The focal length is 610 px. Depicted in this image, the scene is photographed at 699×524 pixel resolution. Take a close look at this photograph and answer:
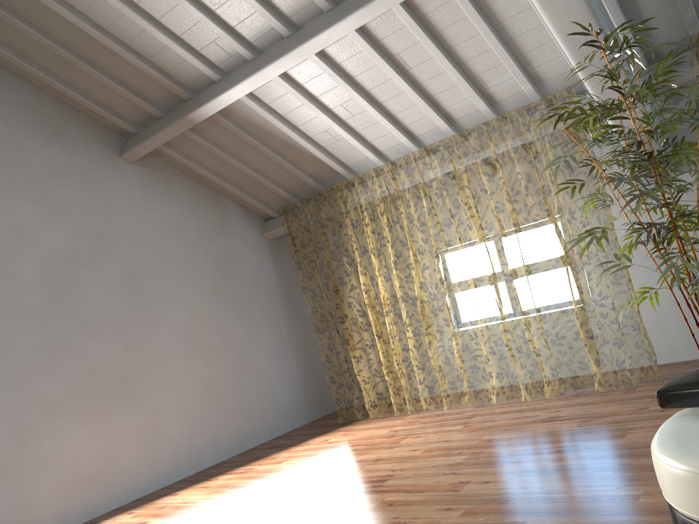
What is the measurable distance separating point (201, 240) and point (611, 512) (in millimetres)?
5116

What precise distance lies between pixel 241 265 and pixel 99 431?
2.52 m

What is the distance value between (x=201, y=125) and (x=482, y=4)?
2.94 m

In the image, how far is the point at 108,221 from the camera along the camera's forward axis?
5876 mm

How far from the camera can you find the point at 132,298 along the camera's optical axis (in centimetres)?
587

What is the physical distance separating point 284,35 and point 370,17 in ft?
2.65

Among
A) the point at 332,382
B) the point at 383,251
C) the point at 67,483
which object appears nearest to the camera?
the point at 67,483

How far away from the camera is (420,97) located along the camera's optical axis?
545 cm

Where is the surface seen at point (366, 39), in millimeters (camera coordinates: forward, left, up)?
(4892, -135, 1801)

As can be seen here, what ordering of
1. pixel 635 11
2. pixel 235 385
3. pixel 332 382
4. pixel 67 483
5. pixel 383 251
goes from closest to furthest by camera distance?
pixel 635 11 < pixel 67 483 < pixel 235 385 < pixel 383 251 < pixel 332 382

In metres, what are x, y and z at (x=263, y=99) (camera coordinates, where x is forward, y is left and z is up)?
(5.65, 0.80, 1.52)

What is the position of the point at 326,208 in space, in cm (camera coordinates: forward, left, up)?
(1689, 64, 150)

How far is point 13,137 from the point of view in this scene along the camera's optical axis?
5336 mm

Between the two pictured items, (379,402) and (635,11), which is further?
(379,402)

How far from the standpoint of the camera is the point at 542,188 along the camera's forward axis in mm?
17747

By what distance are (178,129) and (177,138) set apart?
588mm

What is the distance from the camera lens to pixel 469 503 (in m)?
3.23

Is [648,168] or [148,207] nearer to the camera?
[648,168]

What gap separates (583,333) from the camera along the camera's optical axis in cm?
1763

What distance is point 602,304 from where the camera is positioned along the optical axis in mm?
11711

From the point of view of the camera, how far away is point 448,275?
582 inches

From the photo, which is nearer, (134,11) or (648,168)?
(648,168)

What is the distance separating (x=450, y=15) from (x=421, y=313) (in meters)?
18.6
